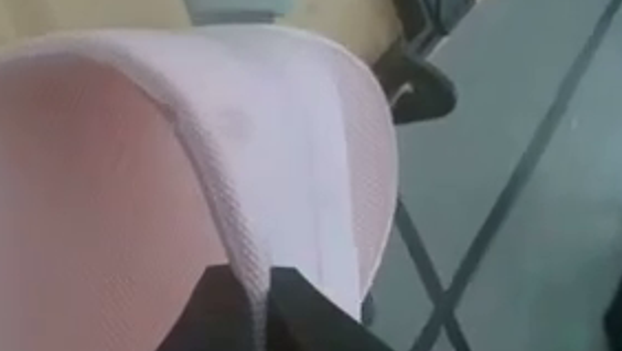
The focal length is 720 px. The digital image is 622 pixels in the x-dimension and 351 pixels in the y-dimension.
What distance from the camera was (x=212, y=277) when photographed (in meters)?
0.095

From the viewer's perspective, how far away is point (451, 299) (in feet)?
7.290

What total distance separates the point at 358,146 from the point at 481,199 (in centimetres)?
228.7

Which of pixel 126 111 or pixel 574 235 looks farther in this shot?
pixel 574 235

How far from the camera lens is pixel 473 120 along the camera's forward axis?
7.827ft

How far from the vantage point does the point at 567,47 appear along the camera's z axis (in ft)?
9.656

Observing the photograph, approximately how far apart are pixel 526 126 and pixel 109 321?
8.592 ft

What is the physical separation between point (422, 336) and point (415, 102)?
1.628 m

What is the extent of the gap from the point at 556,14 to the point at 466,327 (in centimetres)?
128.3

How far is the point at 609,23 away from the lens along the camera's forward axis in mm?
3238

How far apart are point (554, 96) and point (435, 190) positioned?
87.3 cm

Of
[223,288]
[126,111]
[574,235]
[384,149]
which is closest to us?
[223,288]

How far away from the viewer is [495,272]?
2430 mm

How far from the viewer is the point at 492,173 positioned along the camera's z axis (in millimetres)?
2461

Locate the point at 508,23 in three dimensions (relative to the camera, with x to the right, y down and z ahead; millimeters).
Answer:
(646, -513, 2598)

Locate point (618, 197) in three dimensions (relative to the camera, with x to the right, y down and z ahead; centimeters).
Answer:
(122.2, 9.0, 321.9)

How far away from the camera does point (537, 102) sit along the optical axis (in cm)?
271.8

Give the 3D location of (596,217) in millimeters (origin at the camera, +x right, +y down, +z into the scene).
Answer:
(1078, 163, 3044)

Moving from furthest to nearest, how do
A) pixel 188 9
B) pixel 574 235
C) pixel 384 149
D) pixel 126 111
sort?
1. pixel 574 235
2. pixel 188 9
3. pixel 384 149
4. pixel 126 111

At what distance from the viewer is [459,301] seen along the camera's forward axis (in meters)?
2.261

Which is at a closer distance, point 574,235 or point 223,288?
point 223,288

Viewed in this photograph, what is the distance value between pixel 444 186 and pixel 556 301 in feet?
2.612

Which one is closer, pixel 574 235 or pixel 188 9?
pixel 188 9
